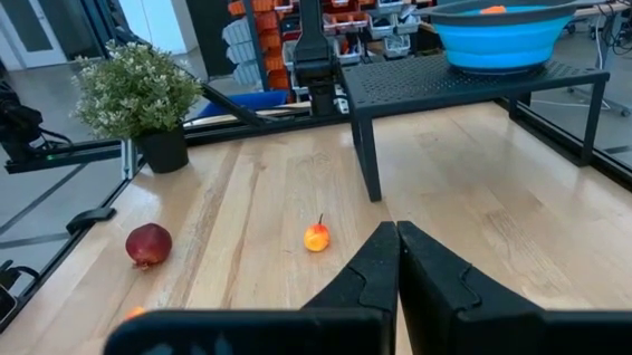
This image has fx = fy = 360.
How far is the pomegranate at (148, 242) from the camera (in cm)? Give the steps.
True span ≈ 4.7 cm
Opposite edges: (142, 225), (155, 263)
Span in pixels = √((155 − 142)² + (263 − 225)²) = 40 px
Depth = focal length × true span / span in pixels = 360 × 4.7 / 40 = 42.3 cm
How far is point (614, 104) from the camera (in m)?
2.73
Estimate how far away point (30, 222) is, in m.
2.19
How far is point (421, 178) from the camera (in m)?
0.53
